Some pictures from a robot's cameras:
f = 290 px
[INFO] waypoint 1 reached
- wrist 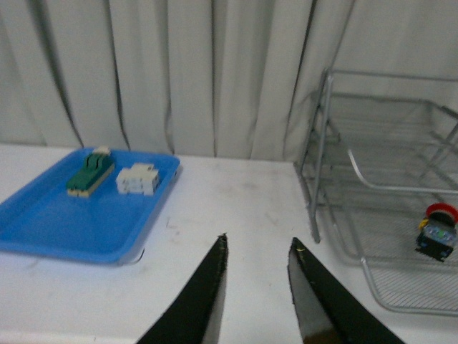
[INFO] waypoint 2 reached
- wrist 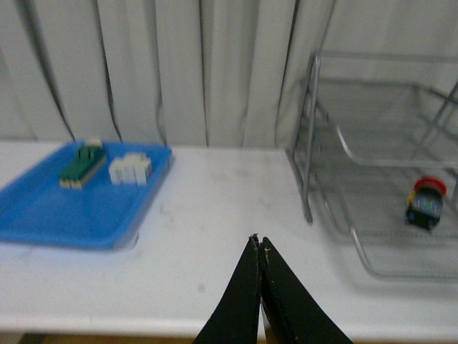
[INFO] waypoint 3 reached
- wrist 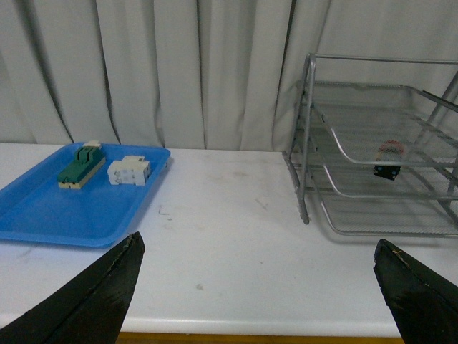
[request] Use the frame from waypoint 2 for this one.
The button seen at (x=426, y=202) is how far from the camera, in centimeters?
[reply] About 34.7 cm.
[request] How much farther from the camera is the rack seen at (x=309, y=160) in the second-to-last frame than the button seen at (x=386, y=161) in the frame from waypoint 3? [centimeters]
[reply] 13.9 cm.
